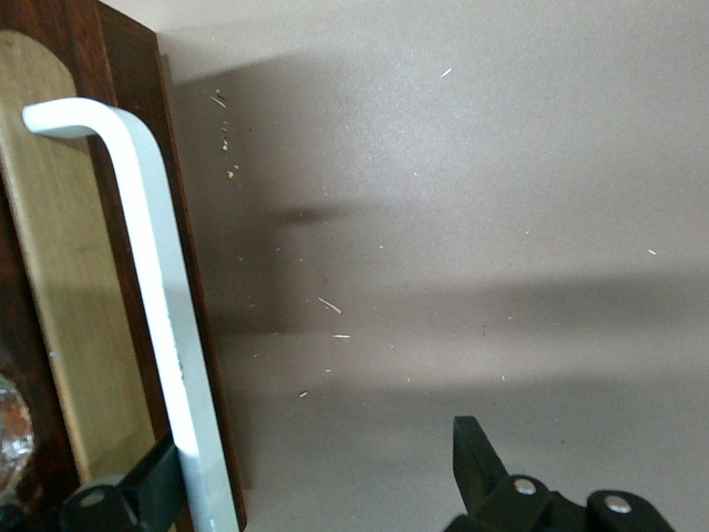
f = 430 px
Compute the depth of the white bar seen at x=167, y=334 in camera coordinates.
123 millimeters
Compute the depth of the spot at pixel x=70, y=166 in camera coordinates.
146 millimeters
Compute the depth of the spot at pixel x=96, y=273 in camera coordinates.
152 millimeters
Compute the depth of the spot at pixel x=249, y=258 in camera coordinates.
279 millimeters
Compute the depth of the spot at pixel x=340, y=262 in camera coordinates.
264 millimeters
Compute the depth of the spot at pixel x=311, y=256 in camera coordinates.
268 millimeters
